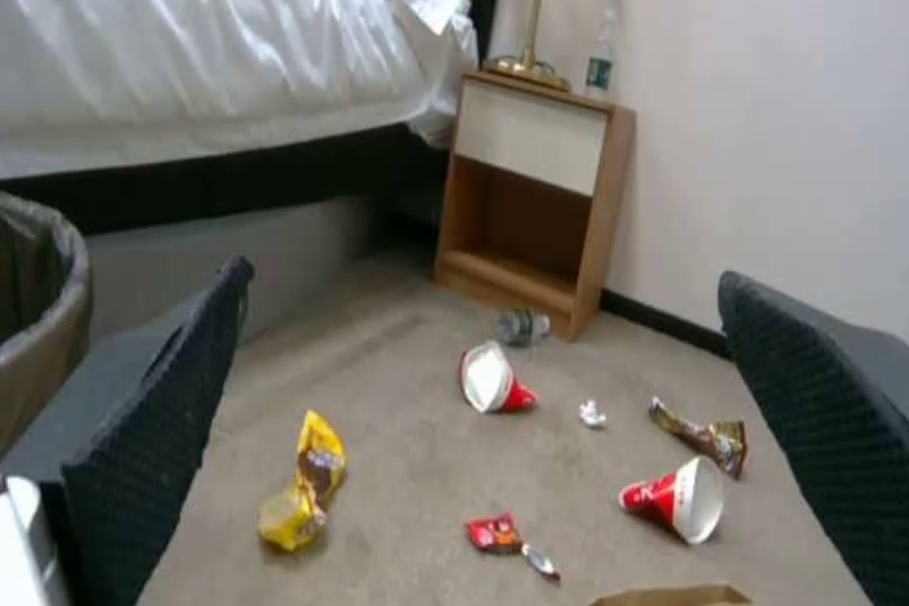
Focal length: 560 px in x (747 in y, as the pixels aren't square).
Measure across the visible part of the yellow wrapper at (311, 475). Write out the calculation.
Physical span ≈ 15.5 cm
Edges: (277, 545), (334, 431)
Span in the image = √((334 − 277)² + (545 − 431)²) = 127 px
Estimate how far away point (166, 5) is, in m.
0.686
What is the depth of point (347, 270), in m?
1.407
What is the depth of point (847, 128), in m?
1.230
